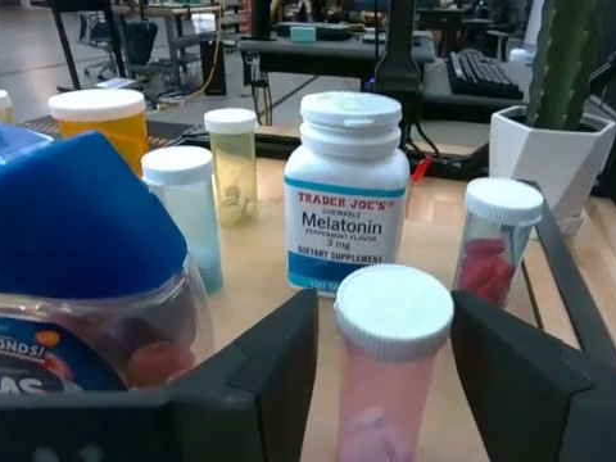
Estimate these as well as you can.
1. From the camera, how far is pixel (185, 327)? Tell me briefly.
I'd estimate 108 millimetres.
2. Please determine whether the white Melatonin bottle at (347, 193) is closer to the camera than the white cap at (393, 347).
no
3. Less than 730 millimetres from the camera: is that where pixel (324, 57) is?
no
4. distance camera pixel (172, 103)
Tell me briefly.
Estimated at 4090 millimetres.
